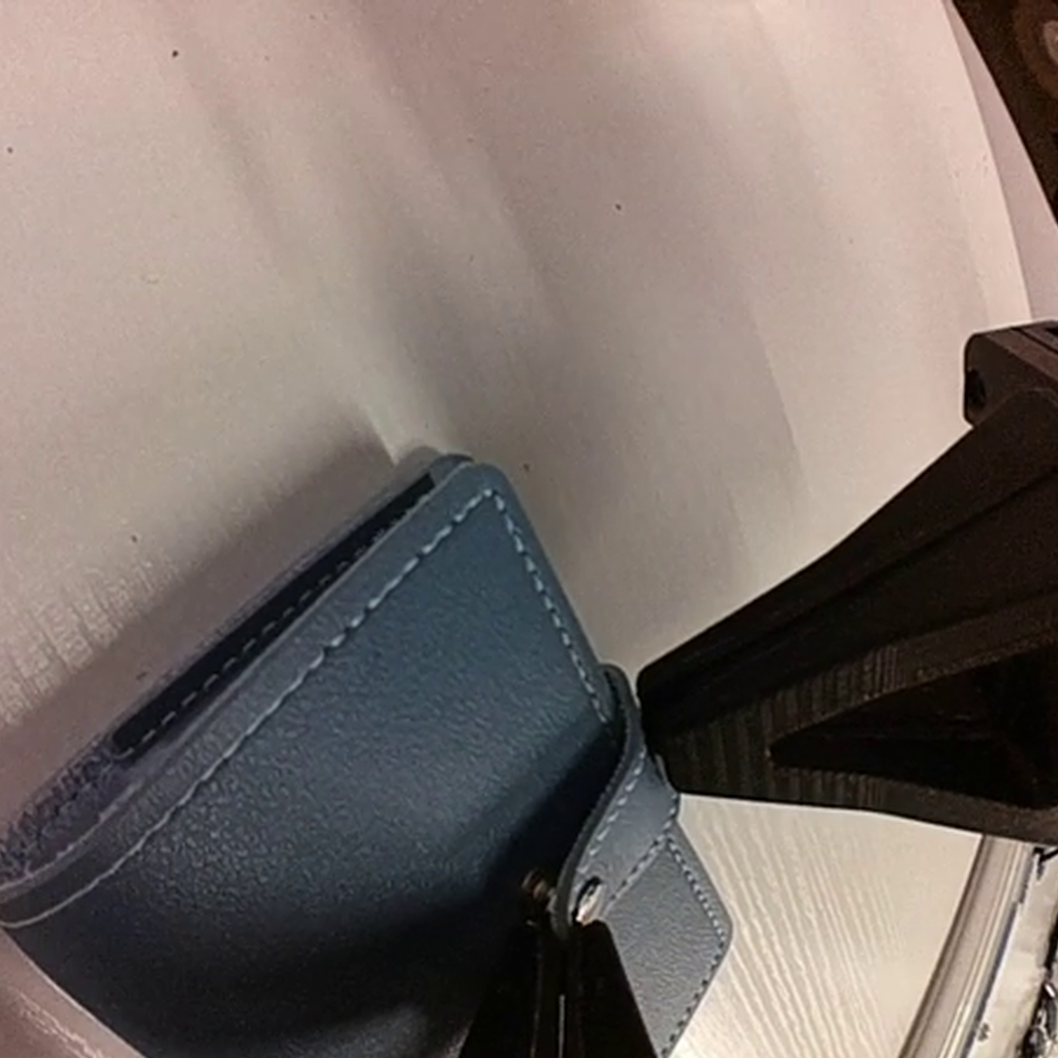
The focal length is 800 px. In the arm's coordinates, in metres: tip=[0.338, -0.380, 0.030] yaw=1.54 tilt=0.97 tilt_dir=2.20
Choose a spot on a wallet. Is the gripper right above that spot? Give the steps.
Wallet: pixel (275, 871)
Spot straight below the gripper: (447, 922)
Gap right in the image ≈ -0.036 m
Gap up in the image ≈ 0.019 m
Image right, in the arm's axes = (cos(yaw), sin(yaw)) = (cos(1.54), sin(1.54)) = (0.031, 1.000)
Image up, in the arm's axes = (-sin(yaw), cos(yaw)) = (-1.000, 0.031)
Move = gap right × image right + gap up × image up = -0.036 × (0.031, 1.000) + 0.019 × (-1.000, 0.031) = (-0.020, -0.035) m
Goal = tip + move = (0.338, -0.380) + (-0.020, -0.035) = (0.318, -0.415) m
Distance to move = √((-0.020)² + (-0.035)²) = 0.040 m
Lined up (within 0.02 m)? 0.040 ≥ 0.02, so no
